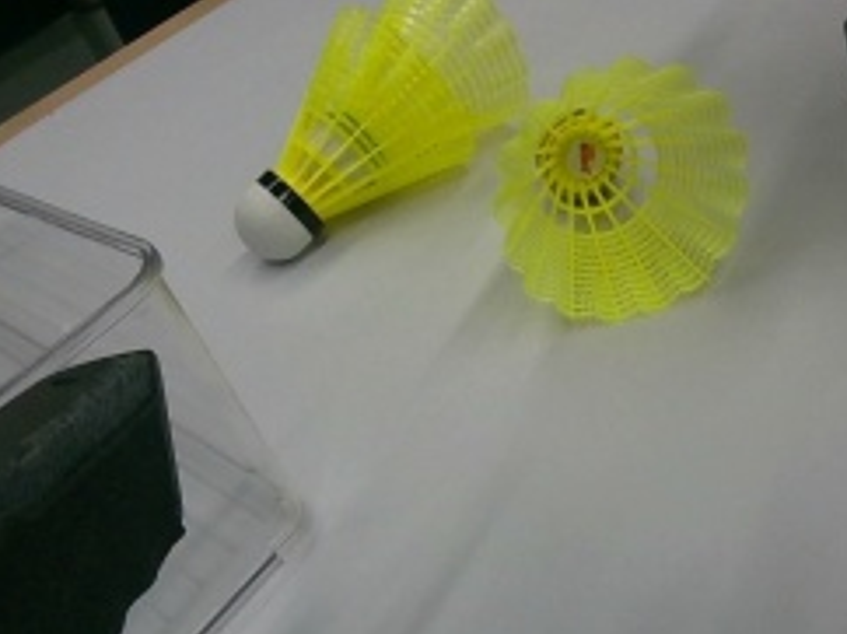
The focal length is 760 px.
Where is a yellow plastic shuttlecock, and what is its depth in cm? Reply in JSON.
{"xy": [418, 82], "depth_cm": 25.2}
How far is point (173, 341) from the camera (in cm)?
13.5
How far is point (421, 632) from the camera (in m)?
0.160
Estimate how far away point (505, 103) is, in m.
0.276
